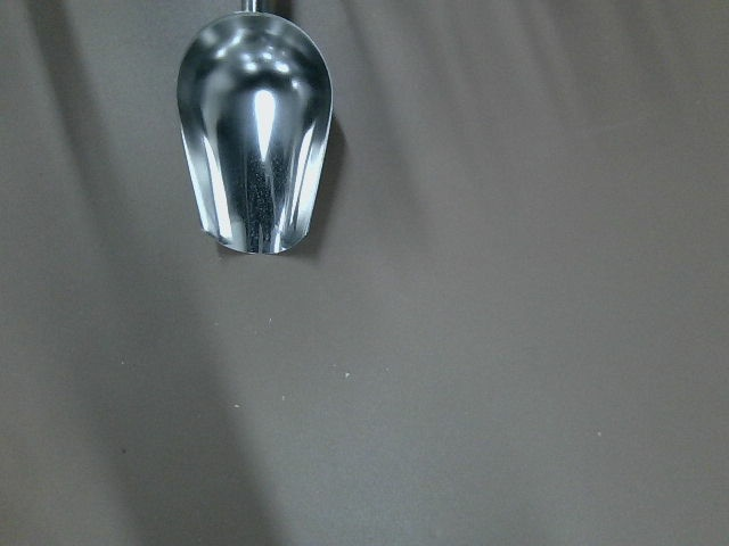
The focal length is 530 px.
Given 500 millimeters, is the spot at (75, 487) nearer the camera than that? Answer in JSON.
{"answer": true}
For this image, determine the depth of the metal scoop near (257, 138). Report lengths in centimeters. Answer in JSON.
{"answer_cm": 33.4}
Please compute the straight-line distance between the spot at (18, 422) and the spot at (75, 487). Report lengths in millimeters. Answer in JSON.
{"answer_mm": 57}
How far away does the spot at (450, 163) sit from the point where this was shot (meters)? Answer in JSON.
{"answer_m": 0.369}
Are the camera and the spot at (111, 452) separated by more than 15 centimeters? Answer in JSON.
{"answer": true}
